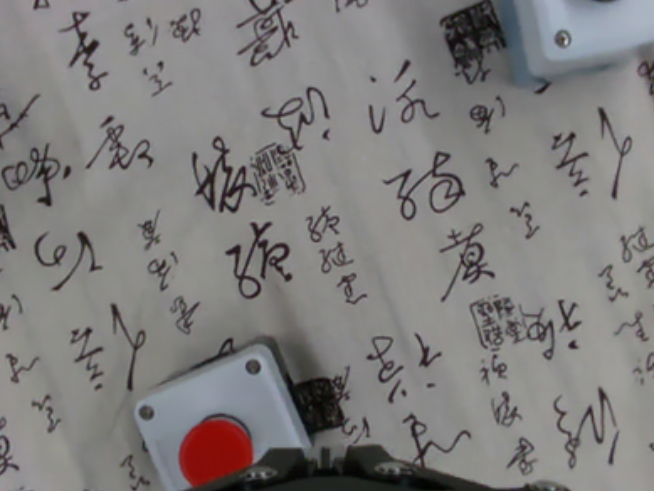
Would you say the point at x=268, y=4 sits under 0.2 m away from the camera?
no
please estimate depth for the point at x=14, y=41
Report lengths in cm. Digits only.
44.3
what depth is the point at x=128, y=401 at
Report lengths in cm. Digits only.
44.7
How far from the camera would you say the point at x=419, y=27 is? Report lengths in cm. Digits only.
43.9
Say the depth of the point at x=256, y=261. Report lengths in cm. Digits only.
44.3
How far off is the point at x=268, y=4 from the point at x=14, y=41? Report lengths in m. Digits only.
0.148
